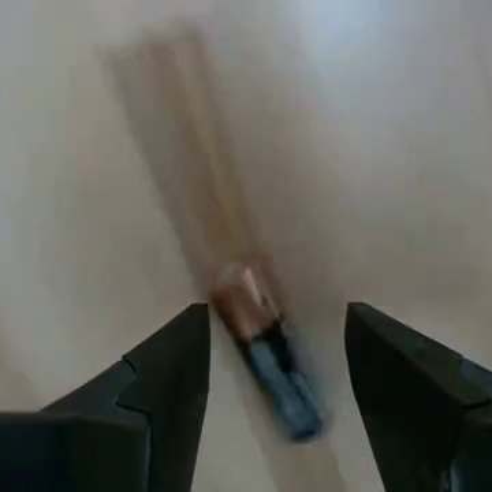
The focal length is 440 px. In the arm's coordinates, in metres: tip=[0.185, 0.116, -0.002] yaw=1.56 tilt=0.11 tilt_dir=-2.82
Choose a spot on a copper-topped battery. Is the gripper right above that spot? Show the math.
Copper-topped battery: at (263, 347)
Spot straight below the gripper: (276, 310)
Error right in the image ~ -0.003 m
Error up in the image ~ -0.011 m
Image right, in the arm's axes = (cos(yaw), sin(yaw)) = (cos(1.56), sin(1.56)) = (0.011, 1.000)
Image up, in the arm's axes = (-sin(yaw), cos(yaw)) = (-1.000, 0.011)
Move = error right * image right + error up * image up = -0.003 * (0.011, 1.000) + (-0.011) * (-1.000, 0.011) = (0.011, -0.003) m
New position = tip + move = (0.185, 0.116) + (0.011, -0.003) = (0.196, 0.113) m
Length of the move = sqrt(0.011**2 + (-0.003)**2) = 0.011 m
Lined up (within 0.02 m)? 0.011 < 0.02, so yes
